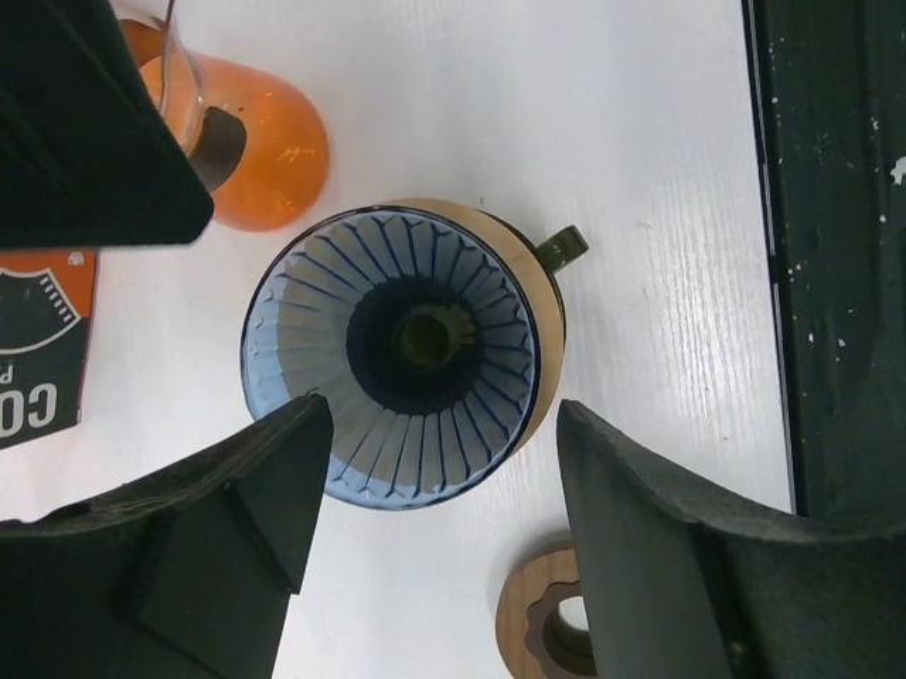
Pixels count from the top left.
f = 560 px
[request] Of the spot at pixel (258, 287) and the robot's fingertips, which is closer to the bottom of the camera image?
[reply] the robot's fingertips
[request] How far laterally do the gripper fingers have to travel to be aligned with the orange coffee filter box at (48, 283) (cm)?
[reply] left: 24.1 cm
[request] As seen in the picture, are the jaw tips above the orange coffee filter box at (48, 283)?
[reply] no
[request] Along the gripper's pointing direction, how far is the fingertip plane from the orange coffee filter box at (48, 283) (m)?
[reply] 0.148 m
